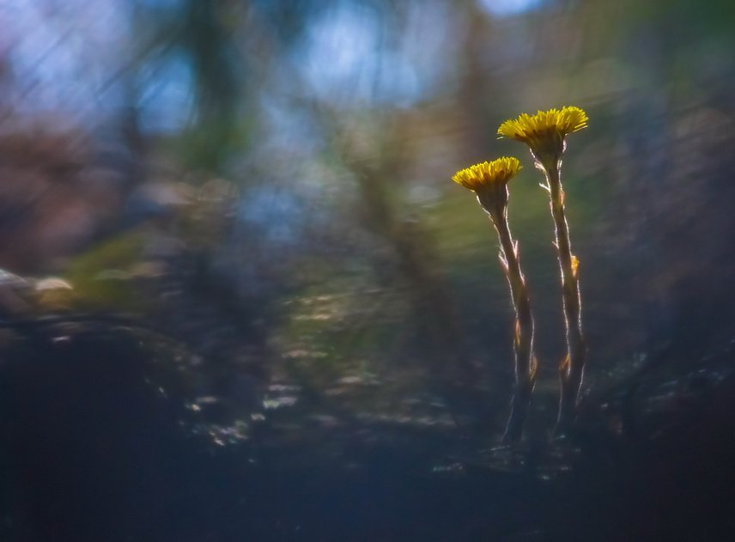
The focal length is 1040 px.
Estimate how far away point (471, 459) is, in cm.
34.3
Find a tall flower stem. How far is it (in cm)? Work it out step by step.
Position in the image: (511, 264)
Endpoints: (490, 161), (519, 440)
Size in pixels = √((519 − 490)² + (440 − 161)²) = 281 px
Physical size ≈ 8.8 cm
Depth = focal length × physical size ÷ size in pixels = 1040 × 8.8 ÷ 281 = 32.6 cm
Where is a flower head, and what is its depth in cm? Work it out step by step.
Position in the image: (545, 130)
Endpoints: (501, 137), (586, 124)
Size in pixels = √((586 − 501)² + (137 − 124)²) = 86 px
Physical size ≈ 2.6 cm
Depth = focal length × physical size ÷ size in pixels = 1040 × 2.6 ÷ 86 = 31.4 cm
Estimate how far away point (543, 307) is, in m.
0.41
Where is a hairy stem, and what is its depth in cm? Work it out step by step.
Position in the image: (571, 308)
Endpoints: (558, 169), (568, 427)
Size in pixels = √((568 − 558)² + (427 − 169)²) = 258 px
Physical size ≈ 8.1 cm
Depth = focal length × physical size ÷ size in pixels = 1040 × 8.1 ÷ 258 = 32.7 cm
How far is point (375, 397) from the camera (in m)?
0.39
